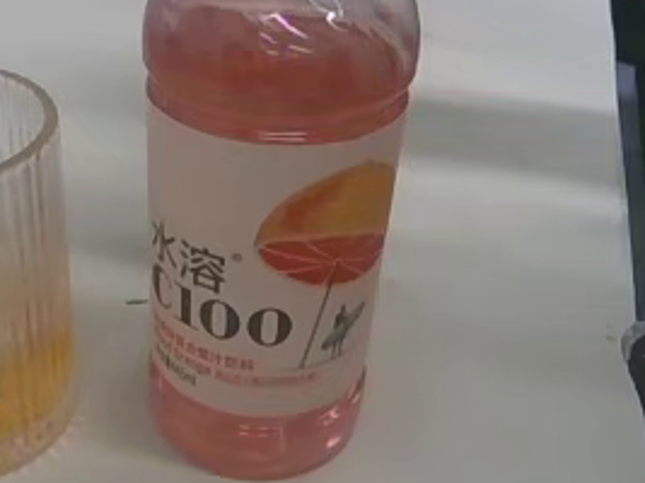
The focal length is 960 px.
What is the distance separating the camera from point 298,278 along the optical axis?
0.718ft

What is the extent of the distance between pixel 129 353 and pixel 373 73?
5.32 inches

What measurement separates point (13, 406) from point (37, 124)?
0.074 meters

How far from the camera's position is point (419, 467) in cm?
26.5

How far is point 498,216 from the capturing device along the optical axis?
14.99 inches

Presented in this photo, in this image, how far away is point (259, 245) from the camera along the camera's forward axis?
8.40 inches

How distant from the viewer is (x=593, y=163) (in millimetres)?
420

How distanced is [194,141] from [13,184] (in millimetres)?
43

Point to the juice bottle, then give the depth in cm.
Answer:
(274, 187), 20.6 cm

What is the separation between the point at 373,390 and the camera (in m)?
0.289

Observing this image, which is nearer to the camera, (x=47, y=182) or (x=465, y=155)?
(x=47, y=182)

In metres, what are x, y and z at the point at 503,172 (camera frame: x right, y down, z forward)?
(0.074, -0.029, 0.409)

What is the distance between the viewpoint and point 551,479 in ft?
0.873

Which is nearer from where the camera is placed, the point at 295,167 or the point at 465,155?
the point at 295,167

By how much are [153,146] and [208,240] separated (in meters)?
0.026

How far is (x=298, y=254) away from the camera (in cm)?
21.5

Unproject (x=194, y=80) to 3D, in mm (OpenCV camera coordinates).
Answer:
(-27, -34, 200)
